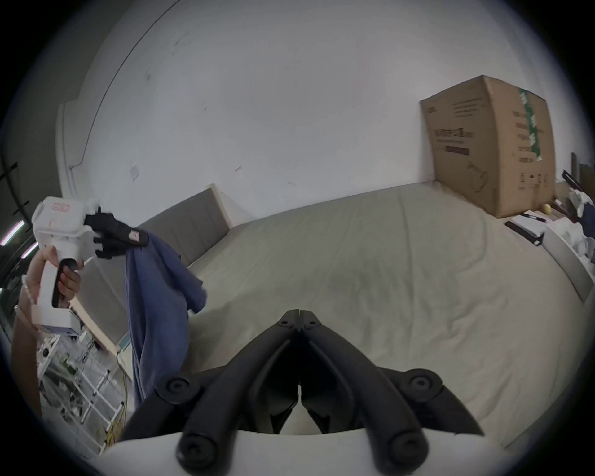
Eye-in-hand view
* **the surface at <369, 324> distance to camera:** 28.9 centimetres
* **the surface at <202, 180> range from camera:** 123.5 centimetres
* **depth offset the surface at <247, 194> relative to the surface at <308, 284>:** 76.1 centimetres
